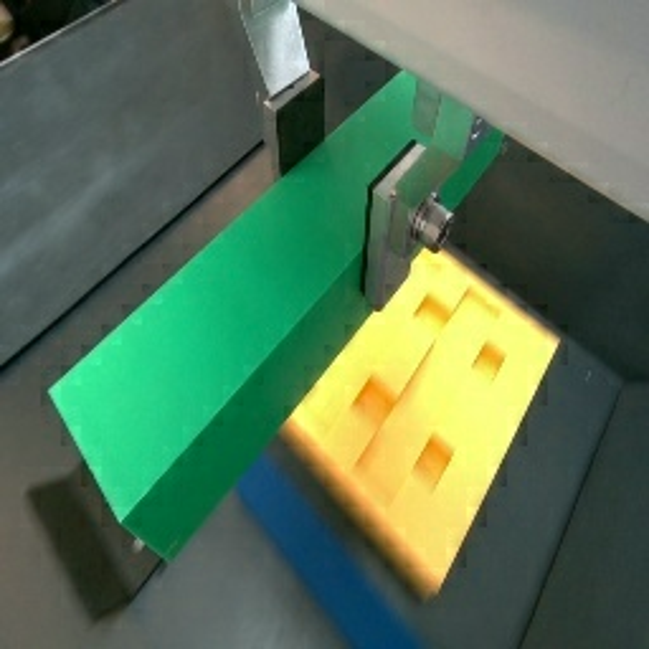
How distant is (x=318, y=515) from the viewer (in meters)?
0.39

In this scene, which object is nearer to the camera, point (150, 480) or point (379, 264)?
point (150, 480)

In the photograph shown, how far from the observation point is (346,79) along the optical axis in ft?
1.74

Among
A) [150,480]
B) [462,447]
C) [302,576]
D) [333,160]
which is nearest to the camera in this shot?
[150,480]

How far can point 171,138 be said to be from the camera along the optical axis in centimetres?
54.7

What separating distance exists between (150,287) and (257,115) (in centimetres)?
26.4

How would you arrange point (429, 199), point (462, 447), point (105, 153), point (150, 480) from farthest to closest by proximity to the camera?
1. point (105, 153)
2. point (462, 447)
3. point (429, 199)
4. point (150, 480)

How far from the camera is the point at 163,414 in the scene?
4.00 inches

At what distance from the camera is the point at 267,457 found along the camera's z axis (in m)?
0.37

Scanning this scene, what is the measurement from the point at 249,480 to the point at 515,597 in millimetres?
254

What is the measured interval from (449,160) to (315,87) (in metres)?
0.06

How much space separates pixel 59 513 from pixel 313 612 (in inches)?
9.66

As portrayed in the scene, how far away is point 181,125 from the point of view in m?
0.56

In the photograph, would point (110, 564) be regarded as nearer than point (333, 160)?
No

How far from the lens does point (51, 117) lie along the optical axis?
474 millimetres

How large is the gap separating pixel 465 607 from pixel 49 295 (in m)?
0.52

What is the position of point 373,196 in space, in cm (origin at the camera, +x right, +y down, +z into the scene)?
(1.6, -2.8, 11.4)

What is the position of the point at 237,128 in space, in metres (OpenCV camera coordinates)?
(-0.122, -0.223, 0.598)

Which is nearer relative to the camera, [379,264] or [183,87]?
[379,264]

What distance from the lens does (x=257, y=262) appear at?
126mm

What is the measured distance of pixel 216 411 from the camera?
0.10 metres

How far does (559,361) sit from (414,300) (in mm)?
182

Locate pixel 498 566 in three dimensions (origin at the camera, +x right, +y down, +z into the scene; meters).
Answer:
(0.169, 0.170, 0.365)
